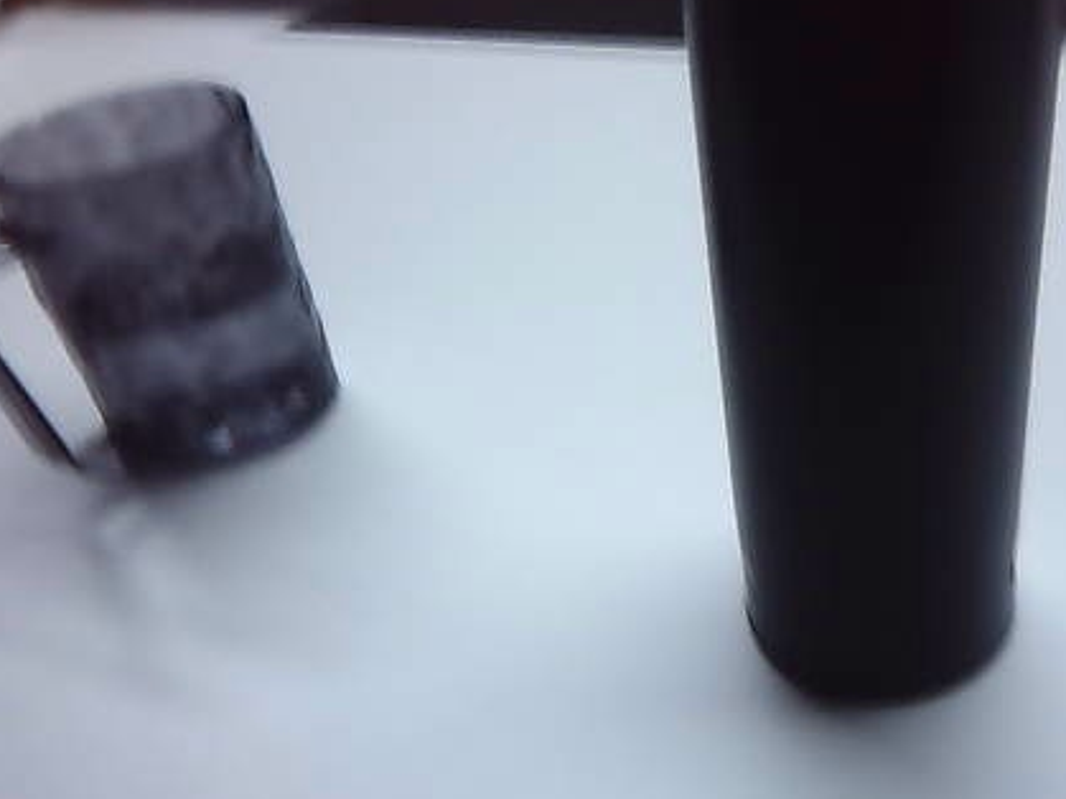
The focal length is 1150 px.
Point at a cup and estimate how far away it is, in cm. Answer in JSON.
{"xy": [136, 209], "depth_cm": 31.5}
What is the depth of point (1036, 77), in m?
0.190
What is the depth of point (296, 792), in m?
0.265
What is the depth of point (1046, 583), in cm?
29.4
